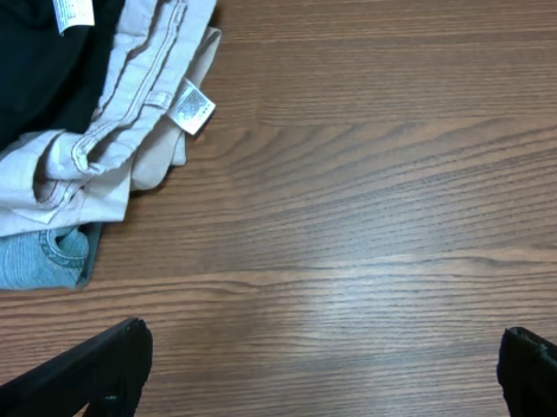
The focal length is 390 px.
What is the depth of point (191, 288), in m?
0.298
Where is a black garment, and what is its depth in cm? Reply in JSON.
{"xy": [25, 71], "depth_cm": 23.6}
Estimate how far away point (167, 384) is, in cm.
28.0
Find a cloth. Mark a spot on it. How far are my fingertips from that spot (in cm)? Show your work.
Where the fingertips would meet: at (324, 340), depth ~ 9.5 cm
Cloth: at (44, 258), depth ~ 25.4 cm
Ahead = object depth - fingertip depth = 25.4 - 9.5 = 15.9 cm
Right of the fingertips ~ -18.8 cm
Down from the fingertips ~ 0.2 cm
Total distance = sqrt(ahead**2 + right**2 + down**2) = sqrt(15.9**2 + (-18.8)**2 + 0.2**2) = 24.6 cm
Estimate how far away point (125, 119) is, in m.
0.269
